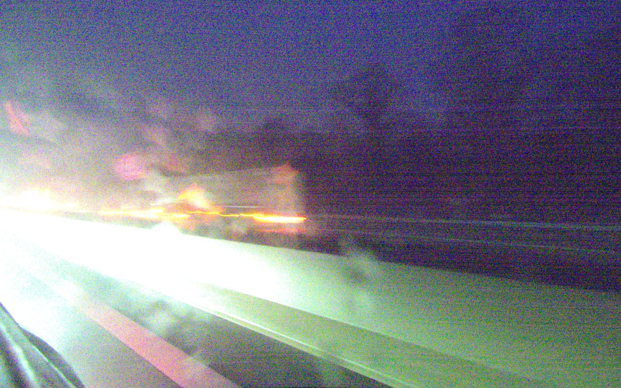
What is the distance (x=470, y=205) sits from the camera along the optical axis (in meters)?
32.2

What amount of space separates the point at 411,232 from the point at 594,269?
6.66 feet

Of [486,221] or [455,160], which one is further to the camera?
[455,160]

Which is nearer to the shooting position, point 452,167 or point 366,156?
point 452,167

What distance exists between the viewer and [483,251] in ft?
12.7

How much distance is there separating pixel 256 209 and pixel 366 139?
123 feet

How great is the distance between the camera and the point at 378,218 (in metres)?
31.9

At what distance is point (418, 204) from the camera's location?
3565cm

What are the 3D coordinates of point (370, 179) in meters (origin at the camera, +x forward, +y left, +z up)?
(55.38, -11.19, 2.28)

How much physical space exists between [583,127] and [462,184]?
394 inches

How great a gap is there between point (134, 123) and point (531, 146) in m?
36.4

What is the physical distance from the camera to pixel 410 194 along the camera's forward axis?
37.4 metres

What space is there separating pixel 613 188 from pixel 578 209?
3160 mm

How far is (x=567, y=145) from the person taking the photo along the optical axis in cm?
3897

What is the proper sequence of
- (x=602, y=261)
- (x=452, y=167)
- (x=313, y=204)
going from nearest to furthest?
(x=602, y=261) < (x=313, y=204) < (x=452, y=167)

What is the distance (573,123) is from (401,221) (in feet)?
51.8

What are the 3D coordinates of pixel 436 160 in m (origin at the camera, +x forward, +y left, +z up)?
(38.49, -15.65, 3.76)

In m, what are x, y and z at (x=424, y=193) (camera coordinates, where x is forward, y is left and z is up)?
(37.25, -13.69, -0.09)

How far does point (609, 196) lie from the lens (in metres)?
26.5

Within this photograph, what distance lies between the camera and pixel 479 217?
3039 cm

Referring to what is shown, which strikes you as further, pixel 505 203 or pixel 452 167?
pixel 452 167

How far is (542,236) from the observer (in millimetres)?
23513

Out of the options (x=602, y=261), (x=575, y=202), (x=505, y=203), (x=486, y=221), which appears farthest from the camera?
(x=505, y=203)
